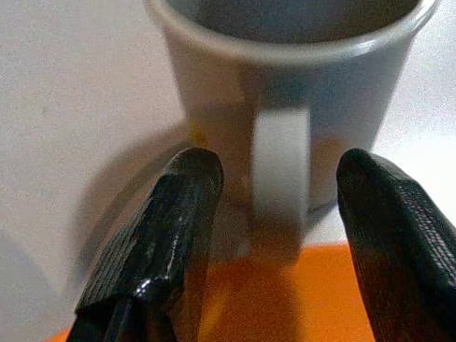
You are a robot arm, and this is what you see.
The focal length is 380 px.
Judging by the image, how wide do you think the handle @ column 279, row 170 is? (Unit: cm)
1.3 centimeters
